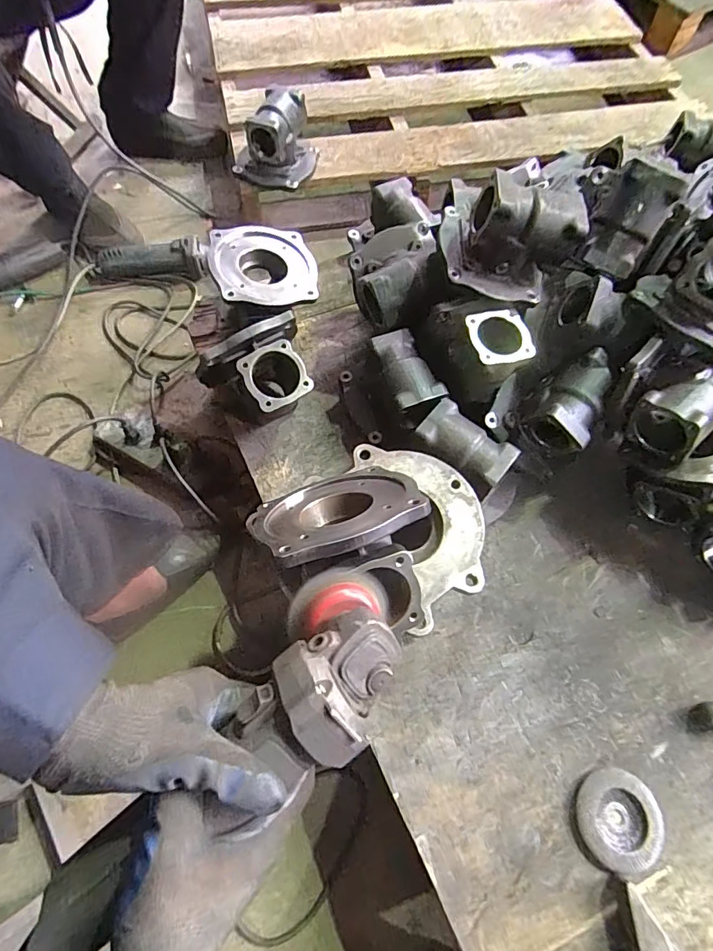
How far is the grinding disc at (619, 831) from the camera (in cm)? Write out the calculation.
Edges: (621, 768), (621, 879)
Actual size ≈ 12.3 cm
Size in pixels = 879 − 768 = 111 px
Focal length ≈ 490 px
Distance = focal length × actual size / size in pixels = 490 × 12.3 / 111 = 54.3 cm
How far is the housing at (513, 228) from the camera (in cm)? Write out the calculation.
Edges: (438, 236), (588, 236)
Actual size ≈ 19.3 cm
Size in pixels = 588 − 438 = 150 px
Distance = focal length × actual size / size in pixels = 490 × 19.3 / 150 = 63.0 cm
